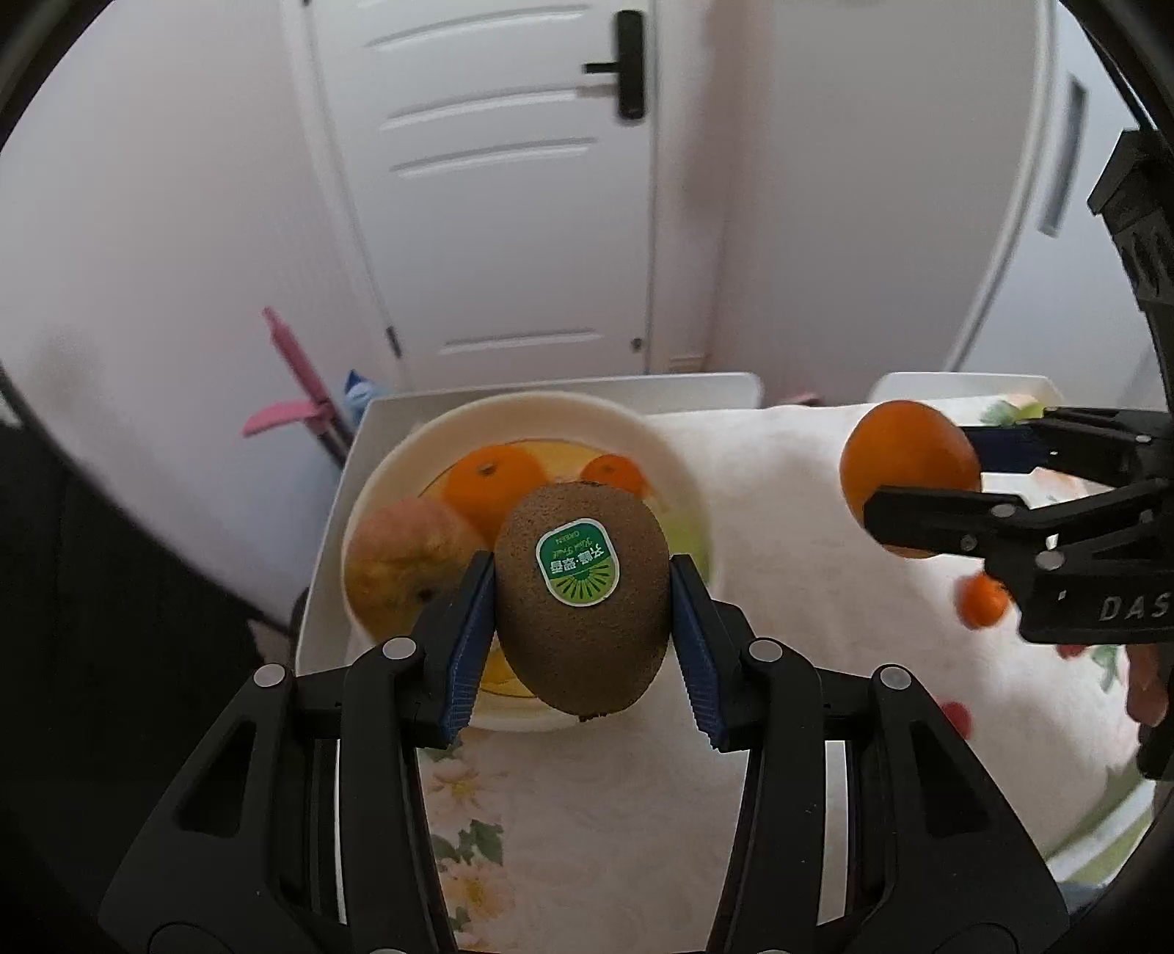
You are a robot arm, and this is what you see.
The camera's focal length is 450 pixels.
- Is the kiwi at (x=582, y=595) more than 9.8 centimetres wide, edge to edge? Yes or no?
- No
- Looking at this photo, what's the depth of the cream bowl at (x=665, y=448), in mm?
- 253 millimetres
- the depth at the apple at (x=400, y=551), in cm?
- 16.2 centimetres
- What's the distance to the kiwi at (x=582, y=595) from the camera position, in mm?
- 95 millimetres
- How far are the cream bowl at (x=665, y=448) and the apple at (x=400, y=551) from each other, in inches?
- 6.0 inches
